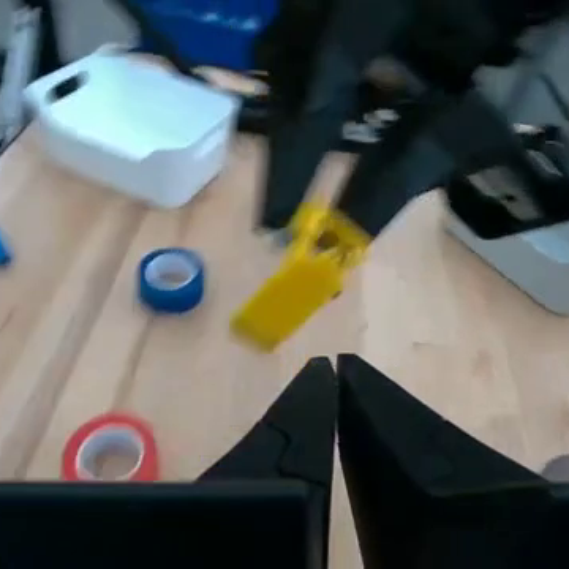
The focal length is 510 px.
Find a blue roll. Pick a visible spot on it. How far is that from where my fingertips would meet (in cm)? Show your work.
Where the fingertips would meet: pixel (332, 375), depth ≈ 10.9 cm
Blue roll: pixel (173, 274), depth ≈ 46.9 cm
Ahead = object depth - fingertip depth = 46.9 - 10.9 = 36.0 cm
Right of the fingertips ≈ -11.0 cm
Down from the fingertips ≈ -3.1 cm
Total distance = √(ahead² + right² + down²) = √(36.0² + (-11.0)² + (-3.1)²) = 37.8 cm
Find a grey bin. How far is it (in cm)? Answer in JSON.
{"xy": [566, 278], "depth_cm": 49.8}
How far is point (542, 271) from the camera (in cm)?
51.2
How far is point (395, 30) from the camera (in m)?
0.155
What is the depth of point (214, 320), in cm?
46.0
